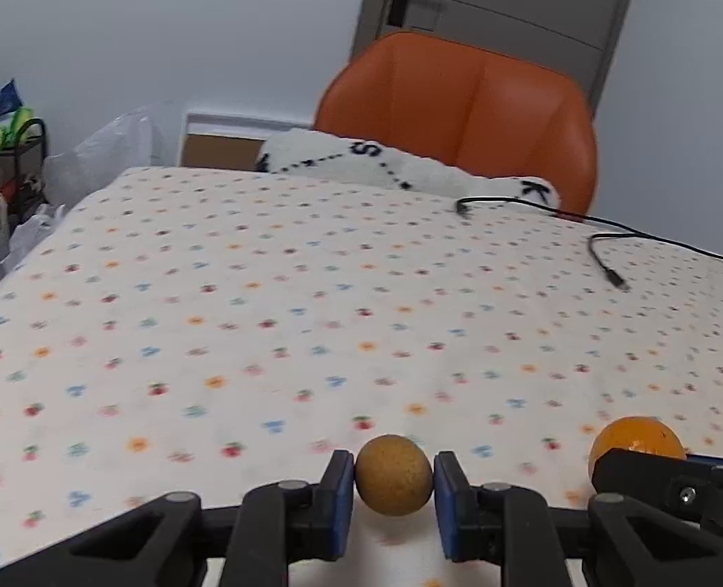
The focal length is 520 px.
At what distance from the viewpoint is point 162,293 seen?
0.267 m

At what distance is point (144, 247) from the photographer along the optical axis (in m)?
0.307

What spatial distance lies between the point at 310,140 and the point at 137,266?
546 millimetres

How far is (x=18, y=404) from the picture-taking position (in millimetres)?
177

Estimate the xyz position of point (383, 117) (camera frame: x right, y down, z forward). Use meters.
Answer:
(0.034, -0.298, 0.838)

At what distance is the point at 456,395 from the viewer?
0.236 metres

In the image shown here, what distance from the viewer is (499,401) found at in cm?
23.8

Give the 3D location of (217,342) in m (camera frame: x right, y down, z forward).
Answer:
(-0.069, 0.023, 0.240)

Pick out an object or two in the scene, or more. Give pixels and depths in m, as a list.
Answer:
- dotted tablecloth [264, 323]: 0.260 m
- small brown fruit [394, 475]: 0.143 m

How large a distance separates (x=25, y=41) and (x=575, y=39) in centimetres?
183.8

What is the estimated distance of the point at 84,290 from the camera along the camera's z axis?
25.5cm

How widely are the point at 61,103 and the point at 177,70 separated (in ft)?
1.376

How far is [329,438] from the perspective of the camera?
199 mm

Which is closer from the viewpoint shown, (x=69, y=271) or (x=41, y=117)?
(x=69, y=271)

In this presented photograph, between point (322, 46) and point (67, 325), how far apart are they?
4.845 ft

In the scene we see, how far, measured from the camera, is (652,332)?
33.3 cm

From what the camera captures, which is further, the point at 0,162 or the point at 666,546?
the point at 0,162

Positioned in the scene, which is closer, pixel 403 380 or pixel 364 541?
pixel 364 541
